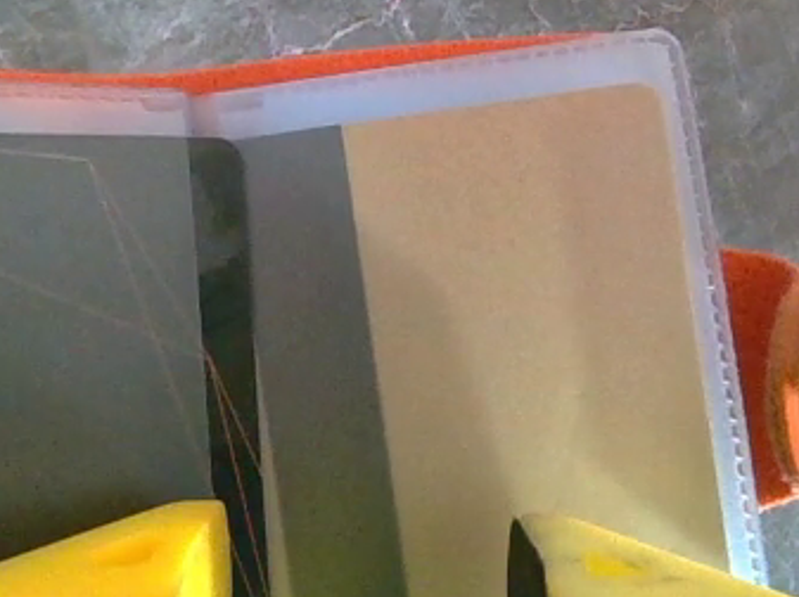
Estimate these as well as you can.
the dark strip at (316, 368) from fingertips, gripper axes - Left: 0.6 cm, up: 1.4 cm and forward: 1.4 cm
